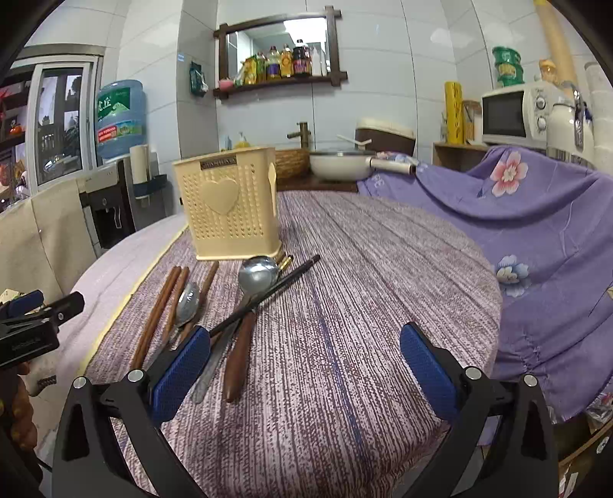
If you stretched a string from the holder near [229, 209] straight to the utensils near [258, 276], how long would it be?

11.3 cm.

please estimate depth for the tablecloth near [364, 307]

22.2 cm.

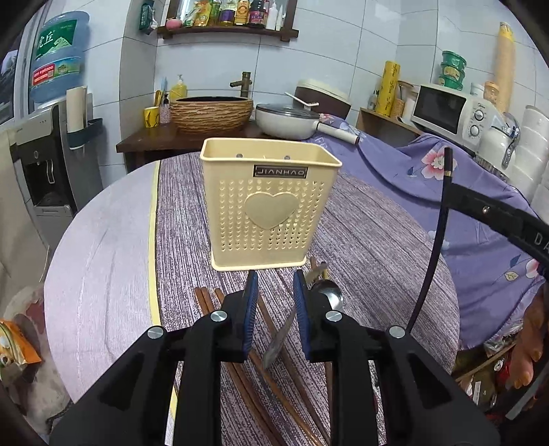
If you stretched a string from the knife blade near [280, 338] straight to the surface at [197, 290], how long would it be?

11.0 cm.

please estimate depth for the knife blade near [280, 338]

20.3 cm.

